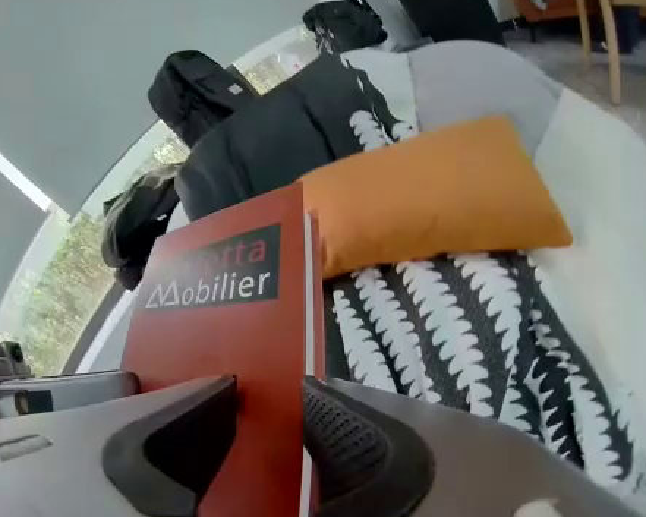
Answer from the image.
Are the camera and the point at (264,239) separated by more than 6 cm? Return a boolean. True
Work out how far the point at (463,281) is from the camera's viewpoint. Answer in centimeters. 23.9 cm.
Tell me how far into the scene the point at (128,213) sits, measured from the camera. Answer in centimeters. 42.4 cm.
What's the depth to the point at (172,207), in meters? 0.499 m.
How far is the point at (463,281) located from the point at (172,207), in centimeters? 63.5 cm.
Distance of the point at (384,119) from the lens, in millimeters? 370 mm.
